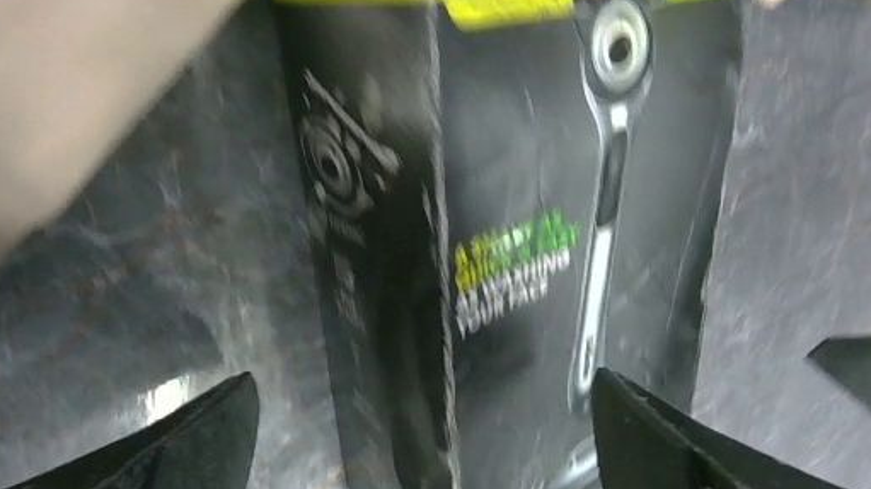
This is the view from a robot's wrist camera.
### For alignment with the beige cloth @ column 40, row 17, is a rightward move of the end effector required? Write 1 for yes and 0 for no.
0

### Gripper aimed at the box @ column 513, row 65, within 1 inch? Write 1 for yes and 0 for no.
0

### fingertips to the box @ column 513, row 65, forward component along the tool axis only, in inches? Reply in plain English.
Moving straight along its axis, the tool tip reaches the level of the box @ column 513, row 65 after 1.0 inches.

